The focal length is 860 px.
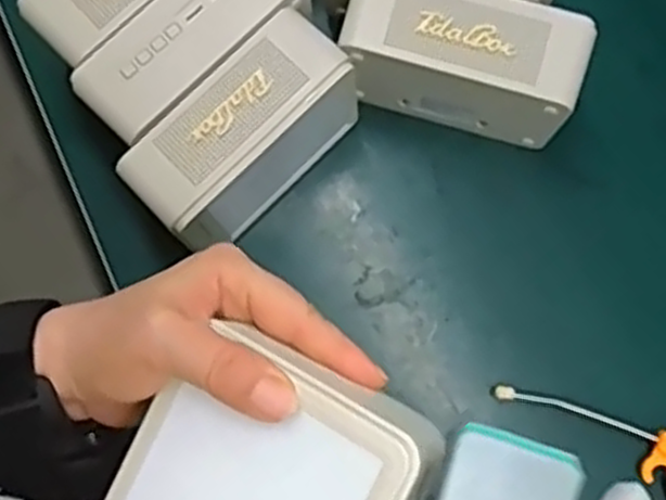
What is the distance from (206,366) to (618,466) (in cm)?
32.7

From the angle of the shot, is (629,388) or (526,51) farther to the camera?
(629,388)

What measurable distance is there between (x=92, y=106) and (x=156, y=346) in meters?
0.218

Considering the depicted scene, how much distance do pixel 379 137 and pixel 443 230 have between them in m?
0.077

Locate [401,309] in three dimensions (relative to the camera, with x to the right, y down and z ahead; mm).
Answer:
(44, 38, 554)

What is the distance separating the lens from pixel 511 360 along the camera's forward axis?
54.2 centimetres

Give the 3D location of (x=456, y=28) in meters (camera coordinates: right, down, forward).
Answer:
(0.068, -0.122, 0.472)

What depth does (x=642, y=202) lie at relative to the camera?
1.842 ft

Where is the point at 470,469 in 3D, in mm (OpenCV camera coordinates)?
(45, 73, 285)

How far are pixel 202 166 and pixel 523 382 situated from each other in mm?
241

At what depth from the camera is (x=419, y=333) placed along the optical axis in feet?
1.806

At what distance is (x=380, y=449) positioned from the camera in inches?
11.63

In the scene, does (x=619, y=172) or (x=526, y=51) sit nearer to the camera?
(x=526, y=51)

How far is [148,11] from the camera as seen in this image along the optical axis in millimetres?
481

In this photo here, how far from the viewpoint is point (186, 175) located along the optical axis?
0.464 metres

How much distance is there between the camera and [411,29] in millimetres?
475

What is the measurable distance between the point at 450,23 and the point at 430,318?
188mm

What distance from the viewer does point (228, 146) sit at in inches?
18.37

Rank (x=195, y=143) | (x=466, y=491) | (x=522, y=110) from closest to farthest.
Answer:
1. (x=466, y=491)
2. (x=195, y=143)
3. (x=522, y=110)

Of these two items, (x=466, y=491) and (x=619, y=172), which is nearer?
(x=466, y=491)

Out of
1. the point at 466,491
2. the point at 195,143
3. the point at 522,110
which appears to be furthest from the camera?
the point at 522,110

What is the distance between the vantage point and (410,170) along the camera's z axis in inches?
22.76

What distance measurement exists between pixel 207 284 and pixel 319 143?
235 millimetres
